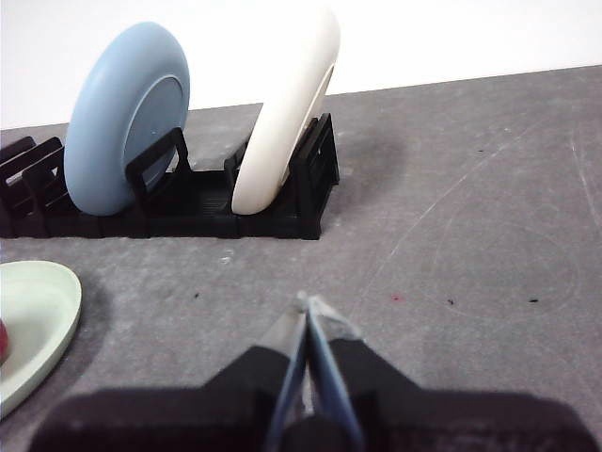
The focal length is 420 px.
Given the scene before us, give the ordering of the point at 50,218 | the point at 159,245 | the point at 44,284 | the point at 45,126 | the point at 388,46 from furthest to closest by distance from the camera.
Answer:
the point at 45,126 → the point at 388,46 → the point at 50,218 → the point at 159,245 → the point at 44,284

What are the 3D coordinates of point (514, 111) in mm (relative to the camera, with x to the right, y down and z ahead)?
(270, -148, 558)

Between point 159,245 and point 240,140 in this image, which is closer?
point 159,245

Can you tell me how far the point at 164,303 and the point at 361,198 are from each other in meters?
0.216

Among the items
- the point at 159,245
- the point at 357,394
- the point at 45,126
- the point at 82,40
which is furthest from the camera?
the point at 45,126

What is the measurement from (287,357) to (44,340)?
31.2 cm

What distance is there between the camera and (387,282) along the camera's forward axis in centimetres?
32.2

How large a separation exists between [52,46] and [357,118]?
23.76 inches

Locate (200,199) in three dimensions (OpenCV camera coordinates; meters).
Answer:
(-0.123, -0.029, 0.482)

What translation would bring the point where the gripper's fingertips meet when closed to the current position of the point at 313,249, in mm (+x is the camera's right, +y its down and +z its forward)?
(5, -4, 240)

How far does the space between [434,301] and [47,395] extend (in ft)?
0.878

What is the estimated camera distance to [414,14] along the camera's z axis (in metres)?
0.673

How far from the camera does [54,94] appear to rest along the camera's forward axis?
33.44 inches

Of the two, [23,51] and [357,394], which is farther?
[23,51]

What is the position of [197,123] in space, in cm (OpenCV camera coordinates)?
(-19.2, -17.4, 73.2)

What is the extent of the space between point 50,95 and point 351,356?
0.967 m

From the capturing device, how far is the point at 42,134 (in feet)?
2.735

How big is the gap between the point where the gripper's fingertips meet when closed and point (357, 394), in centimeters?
6.1

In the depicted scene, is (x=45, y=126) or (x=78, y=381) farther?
(x=45, y=126)

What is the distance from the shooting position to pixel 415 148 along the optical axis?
51.5 centimetres

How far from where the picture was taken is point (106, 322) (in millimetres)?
335

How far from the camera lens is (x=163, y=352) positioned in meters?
0.297

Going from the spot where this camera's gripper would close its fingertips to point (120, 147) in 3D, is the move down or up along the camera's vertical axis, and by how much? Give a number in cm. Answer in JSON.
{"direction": "up", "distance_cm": 9.2}

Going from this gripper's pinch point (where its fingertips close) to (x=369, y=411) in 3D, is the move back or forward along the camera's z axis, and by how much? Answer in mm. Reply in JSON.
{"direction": "back", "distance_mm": 70}

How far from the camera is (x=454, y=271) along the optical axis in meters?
0.321

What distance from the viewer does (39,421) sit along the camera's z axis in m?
0.265

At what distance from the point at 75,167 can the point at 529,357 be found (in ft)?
1.176
